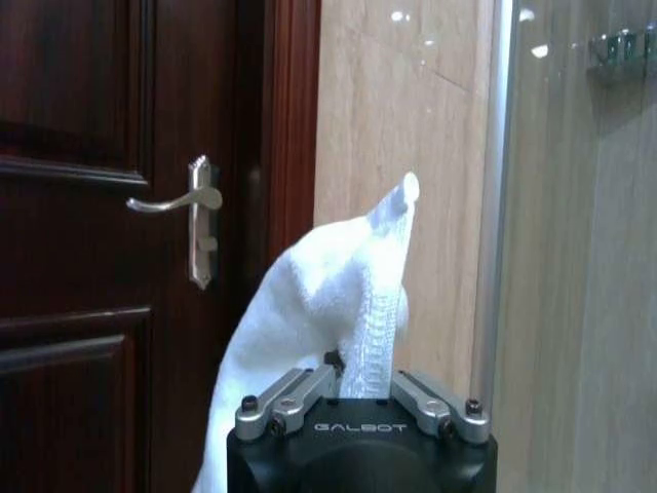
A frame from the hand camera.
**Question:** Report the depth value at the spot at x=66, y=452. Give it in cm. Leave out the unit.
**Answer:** 42.1

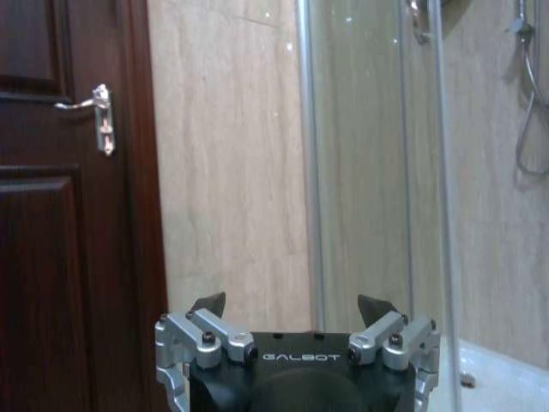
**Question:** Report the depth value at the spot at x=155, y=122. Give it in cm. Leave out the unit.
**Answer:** 76.1

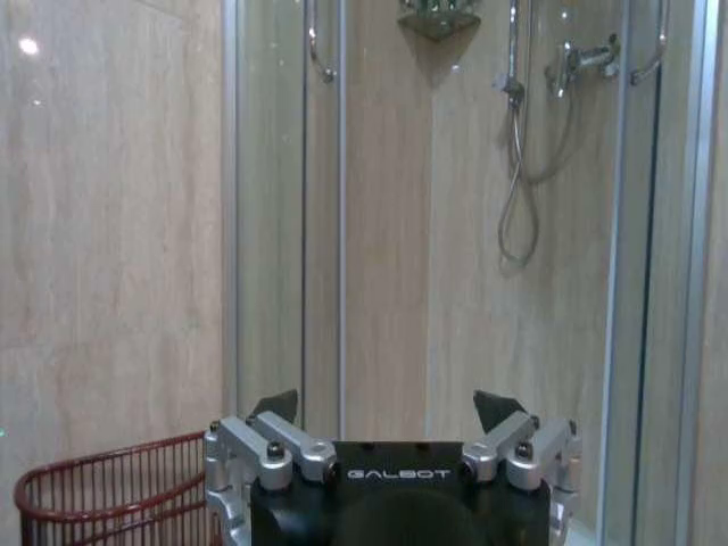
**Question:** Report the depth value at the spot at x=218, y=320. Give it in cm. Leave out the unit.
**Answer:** 99.3

